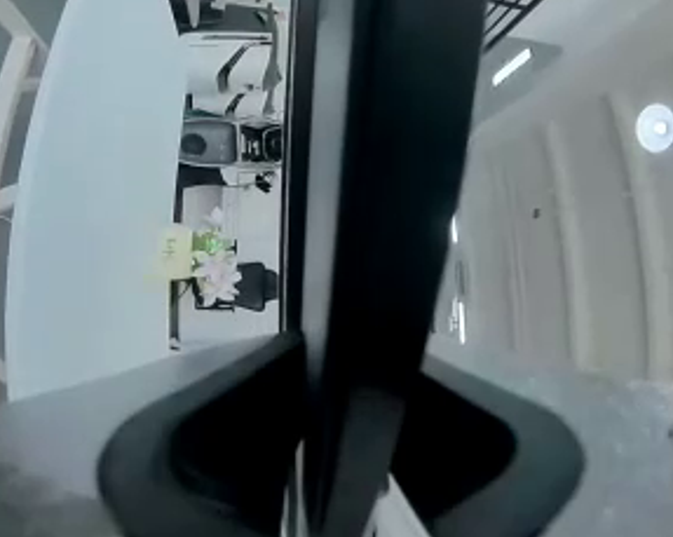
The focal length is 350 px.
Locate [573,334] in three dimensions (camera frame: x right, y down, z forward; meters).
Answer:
(3.545, 1.181, 5.088)

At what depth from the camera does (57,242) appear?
0.30 metres

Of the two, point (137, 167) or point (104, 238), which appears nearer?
point (104, 238)

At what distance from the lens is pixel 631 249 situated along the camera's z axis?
410.1cm

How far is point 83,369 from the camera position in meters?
0.38

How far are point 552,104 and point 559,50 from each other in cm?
109.1

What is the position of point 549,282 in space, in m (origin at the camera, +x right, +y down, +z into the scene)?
(3.381, 0.381, 5.407)

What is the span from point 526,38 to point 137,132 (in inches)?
164.10

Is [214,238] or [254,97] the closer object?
[214,238]

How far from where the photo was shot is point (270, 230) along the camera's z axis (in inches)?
131.95

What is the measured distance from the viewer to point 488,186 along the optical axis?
638.6 centimetres

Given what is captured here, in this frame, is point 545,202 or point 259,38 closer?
point 259,38

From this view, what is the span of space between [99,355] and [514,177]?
6555 millimetres

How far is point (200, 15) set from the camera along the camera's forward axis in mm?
1961

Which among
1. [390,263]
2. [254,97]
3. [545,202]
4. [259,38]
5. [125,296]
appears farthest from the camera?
[545,202]

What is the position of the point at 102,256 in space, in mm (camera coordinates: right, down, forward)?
(-305, 1, 422)

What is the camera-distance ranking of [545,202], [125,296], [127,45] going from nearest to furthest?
1. [127,45]
2. [125,296]
3. [545,202]

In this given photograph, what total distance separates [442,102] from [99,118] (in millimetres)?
457

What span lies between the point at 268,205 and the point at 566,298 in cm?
469.9

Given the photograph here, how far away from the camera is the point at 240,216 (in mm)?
3281

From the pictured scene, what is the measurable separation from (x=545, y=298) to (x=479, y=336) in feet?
5.79

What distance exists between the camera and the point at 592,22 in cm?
262.3

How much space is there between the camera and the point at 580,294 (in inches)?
193.94
